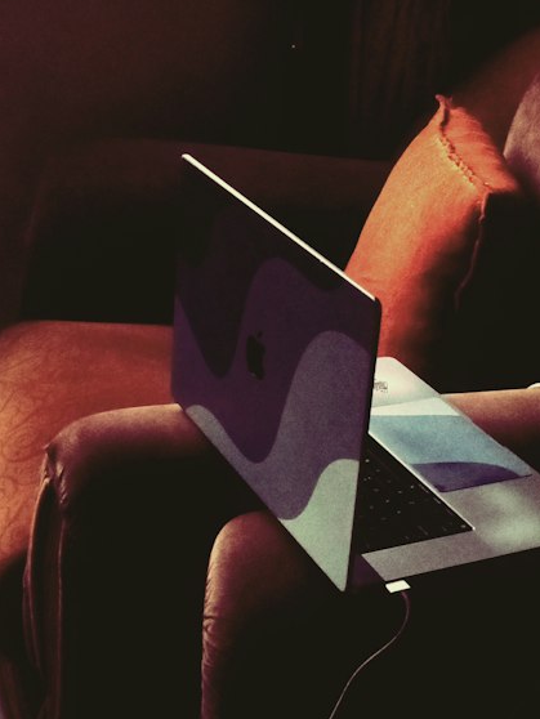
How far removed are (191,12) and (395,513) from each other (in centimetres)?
140

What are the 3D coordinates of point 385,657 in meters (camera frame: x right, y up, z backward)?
(0.09, -0.22, -0.91)

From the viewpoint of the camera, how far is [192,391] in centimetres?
122

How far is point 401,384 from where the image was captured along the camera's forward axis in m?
1.23

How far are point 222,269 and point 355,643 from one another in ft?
1.30

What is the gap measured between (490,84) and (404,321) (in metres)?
0.61

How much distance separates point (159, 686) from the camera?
1.18m

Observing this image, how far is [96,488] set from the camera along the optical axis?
1.09 m

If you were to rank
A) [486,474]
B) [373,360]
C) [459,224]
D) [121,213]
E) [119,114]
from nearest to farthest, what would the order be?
[373,360]
[486,474]
[459,224]
[121,213]
[119,114]

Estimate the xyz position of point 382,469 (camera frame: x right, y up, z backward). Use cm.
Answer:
(10, -10, -107)

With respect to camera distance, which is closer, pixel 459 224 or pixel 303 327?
pixel 303 327

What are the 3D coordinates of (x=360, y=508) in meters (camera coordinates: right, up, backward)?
(0.07, -0.12, -1.00)

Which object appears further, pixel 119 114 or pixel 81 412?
pixel 119 114

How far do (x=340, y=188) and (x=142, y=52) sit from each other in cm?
54

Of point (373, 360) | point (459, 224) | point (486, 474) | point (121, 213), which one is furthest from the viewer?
point (121, 213)

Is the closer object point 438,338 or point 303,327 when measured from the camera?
point 303,327

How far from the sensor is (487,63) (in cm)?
188

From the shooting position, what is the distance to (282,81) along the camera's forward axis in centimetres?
208

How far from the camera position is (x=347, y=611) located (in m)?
0.91

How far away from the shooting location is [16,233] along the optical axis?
7.32 ft

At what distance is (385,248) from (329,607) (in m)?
0.68

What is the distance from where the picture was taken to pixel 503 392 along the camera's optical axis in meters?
1.23

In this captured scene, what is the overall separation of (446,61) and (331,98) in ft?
0.65
